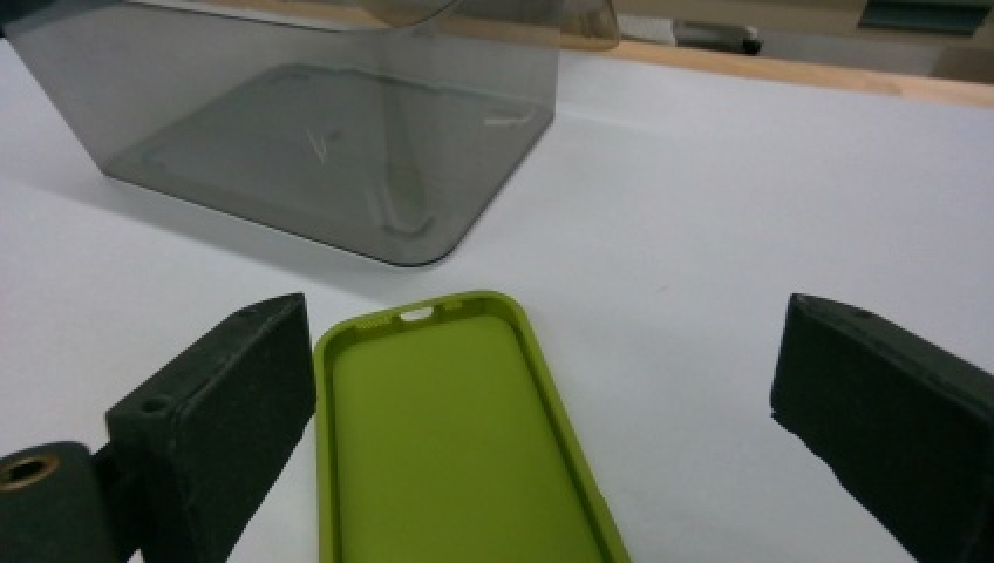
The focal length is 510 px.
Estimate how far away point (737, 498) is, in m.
0.146
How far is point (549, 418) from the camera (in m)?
0.165
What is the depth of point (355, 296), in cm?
21.0
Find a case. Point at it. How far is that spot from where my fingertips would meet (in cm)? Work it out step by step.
Where the fingertips would meet: pixel (536, 311), depth ≈ 11.2 cm
Case: pixel (458, 446), depth ≈ 16.0 cm
Ahead = object depth - fingertip depth = 16.0 - 11.2 = 4.8 cm
Right of the fingertips ≈ -2.1 cm
Down from the fingertips ≈ 4.6 cm
Straight-line distance = √(ahead² + right² + down²) = √(4.8² + (-2.1)² + 4.6²) = 7.0 cm
